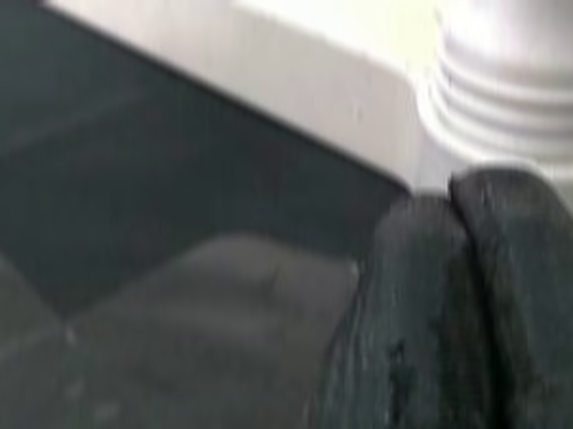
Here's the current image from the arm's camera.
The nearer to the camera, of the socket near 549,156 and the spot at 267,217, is the socket near 549,156.
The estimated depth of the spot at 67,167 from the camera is 7.9 inches.
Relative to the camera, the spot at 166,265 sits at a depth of 6.8 inches.
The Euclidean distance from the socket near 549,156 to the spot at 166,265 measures 3.3 inches.
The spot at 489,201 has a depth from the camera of 3.3 inches.
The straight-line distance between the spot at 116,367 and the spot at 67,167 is 2.7 inches.
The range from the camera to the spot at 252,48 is 7.9 inches.
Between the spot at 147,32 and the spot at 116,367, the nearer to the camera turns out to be the spot at 116,367.
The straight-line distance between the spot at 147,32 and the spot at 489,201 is 6.8 inches.
